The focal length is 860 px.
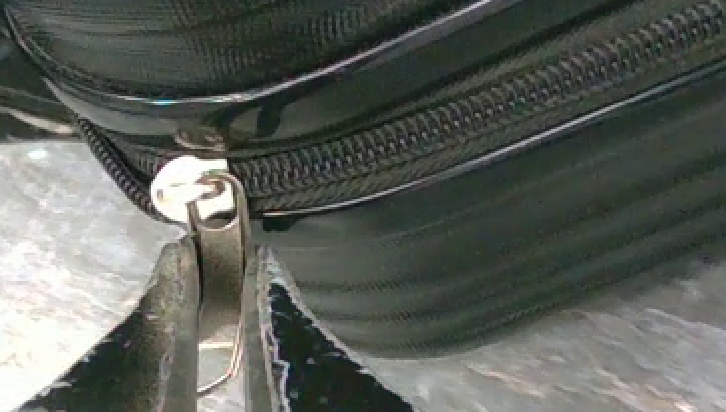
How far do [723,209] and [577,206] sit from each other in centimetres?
4.2

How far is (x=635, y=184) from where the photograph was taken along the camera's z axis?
191 mm

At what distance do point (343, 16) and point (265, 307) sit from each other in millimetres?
54

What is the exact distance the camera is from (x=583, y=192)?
18.8 centimetres

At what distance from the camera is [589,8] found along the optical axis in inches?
5.95

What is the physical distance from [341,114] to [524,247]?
6.4 centimetres

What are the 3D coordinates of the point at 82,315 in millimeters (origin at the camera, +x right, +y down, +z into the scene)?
(-94, 37, 279)

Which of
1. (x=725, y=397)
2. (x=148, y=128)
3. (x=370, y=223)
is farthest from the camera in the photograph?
(x=725, y=397)

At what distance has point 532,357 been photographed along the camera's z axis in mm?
240

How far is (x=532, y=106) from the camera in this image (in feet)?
0.53

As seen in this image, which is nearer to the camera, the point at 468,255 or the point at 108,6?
the point at 108,6

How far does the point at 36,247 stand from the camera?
297 millimetres

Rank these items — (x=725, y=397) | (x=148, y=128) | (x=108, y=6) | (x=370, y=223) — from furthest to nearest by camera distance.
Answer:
(x=725, y=397)
(x=370, y=223)
(x=148, y=128)
(x=108, y=6)

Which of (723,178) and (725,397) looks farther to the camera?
(725,397)

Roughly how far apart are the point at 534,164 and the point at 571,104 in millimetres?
16

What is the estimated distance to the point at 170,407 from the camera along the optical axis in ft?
0.26

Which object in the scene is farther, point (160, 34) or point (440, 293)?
point (440, 293)

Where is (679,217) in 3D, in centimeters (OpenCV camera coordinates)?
(7.1, 0.2, 20.8)

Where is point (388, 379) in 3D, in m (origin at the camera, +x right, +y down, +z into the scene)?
(0.006, 0.048, 0.245)

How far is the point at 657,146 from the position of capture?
18.3cm

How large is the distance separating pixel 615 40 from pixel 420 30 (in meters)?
0.04

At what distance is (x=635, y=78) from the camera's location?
0.532ft

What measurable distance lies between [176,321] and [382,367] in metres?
0.15
